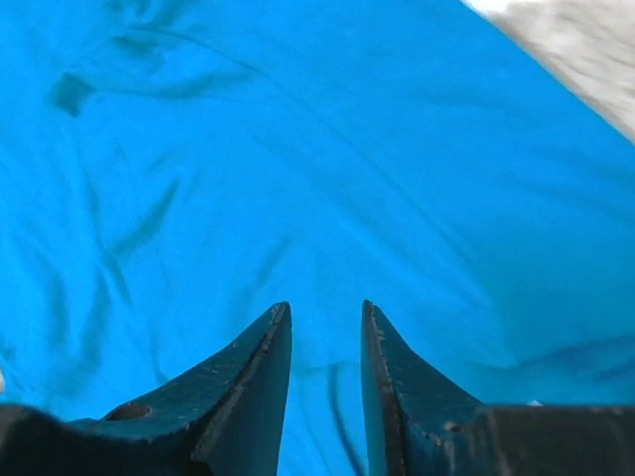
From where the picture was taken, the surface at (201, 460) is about 2.4 in away.
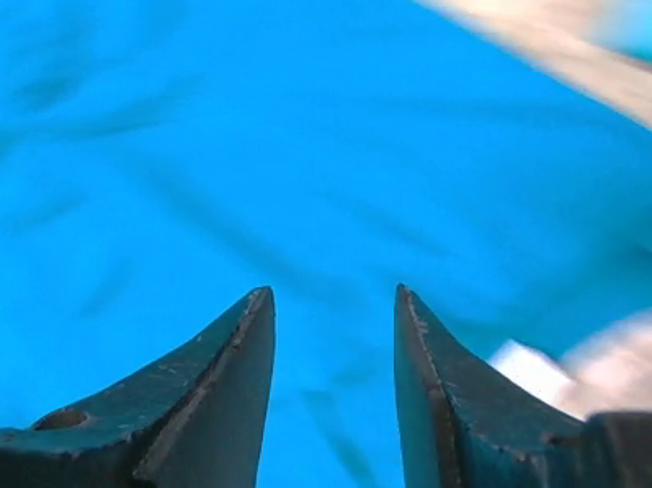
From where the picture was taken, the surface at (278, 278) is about 10.8 in away.
